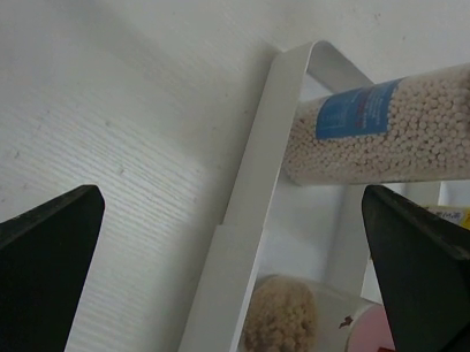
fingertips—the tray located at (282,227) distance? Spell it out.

One hundred fifty-seven millimetres.

